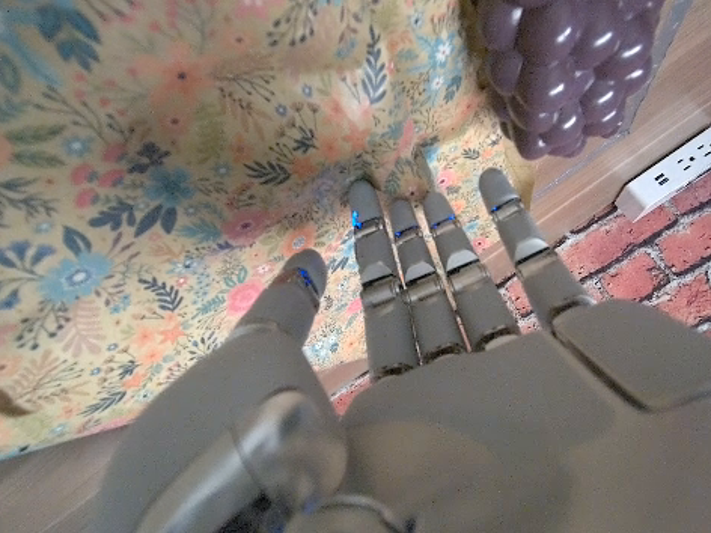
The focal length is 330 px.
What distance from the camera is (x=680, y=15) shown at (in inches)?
7.87

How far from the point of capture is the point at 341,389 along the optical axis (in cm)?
66.2

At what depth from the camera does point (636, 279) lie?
494 mm

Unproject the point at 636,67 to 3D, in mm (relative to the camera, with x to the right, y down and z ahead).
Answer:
(110, -72, 121)

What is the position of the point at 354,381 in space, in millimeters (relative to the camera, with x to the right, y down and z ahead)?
(2, 209, 660)

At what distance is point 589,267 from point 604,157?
0.252m

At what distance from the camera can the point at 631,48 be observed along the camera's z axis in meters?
0.115

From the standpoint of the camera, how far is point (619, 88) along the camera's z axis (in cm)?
12.9

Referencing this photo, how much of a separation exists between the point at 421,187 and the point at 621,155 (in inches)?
14.11

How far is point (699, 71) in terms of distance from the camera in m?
0.274

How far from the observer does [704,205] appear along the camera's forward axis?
468 mm

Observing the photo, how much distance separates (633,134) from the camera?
0.322 metres

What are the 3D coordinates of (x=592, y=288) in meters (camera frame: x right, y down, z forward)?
(0.399, 0.034, 0.520)

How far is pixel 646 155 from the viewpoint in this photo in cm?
40.1
